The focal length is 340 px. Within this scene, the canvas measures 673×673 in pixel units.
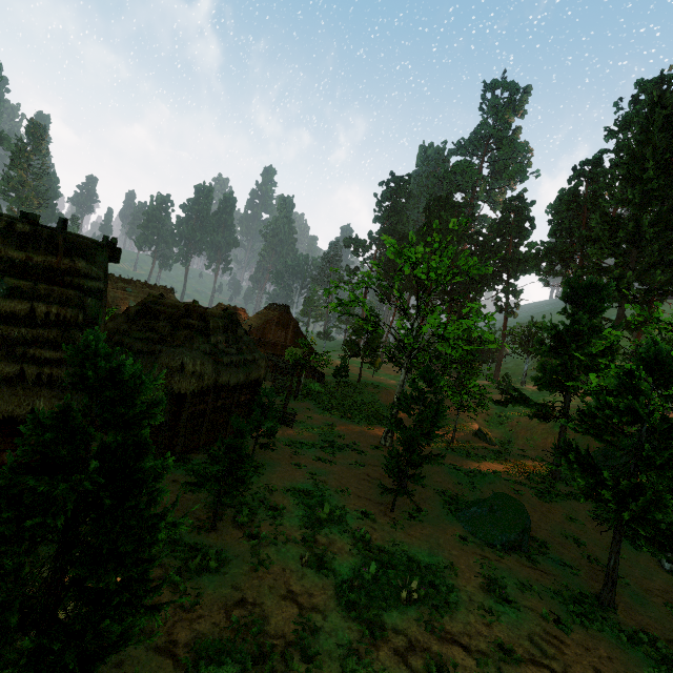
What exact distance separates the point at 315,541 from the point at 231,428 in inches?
342

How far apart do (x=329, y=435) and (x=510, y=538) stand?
37.5ft

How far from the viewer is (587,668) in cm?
850

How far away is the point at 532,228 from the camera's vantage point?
5100 centimetres

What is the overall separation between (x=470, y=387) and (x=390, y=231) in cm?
4901

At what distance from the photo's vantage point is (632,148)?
35531 millimetres

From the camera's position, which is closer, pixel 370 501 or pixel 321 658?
pixel 321 658

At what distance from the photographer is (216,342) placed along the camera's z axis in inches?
635

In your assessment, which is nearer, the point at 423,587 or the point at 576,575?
the point at 423,587

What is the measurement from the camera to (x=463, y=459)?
2241 centimetres

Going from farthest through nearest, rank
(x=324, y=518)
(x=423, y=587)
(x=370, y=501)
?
1. (x=370, y=501)
2. (x=324, y=518)
3. (x=423, y=587)

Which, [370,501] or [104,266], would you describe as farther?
[370,501]

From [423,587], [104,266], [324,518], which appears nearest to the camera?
[423,587]

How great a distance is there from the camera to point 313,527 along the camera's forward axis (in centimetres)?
1199

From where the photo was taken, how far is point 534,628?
31.1 ft

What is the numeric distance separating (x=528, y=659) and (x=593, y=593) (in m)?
5.25

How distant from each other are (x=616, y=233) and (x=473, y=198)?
36.9m

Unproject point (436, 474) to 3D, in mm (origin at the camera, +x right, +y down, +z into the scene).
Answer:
(5624, 7744, 18844)

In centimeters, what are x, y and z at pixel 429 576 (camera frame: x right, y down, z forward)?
(294, 759, 1062)

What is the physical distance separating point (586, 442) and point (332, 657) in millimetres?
27803

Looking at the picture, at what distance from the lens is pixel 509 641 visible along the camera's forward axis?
8.83 m

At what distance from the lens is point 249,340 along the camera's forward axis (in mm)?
18812

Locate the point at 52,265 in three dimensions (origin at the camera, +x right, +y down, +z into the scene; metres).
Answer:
(-8.43, -2.10, 9.97)
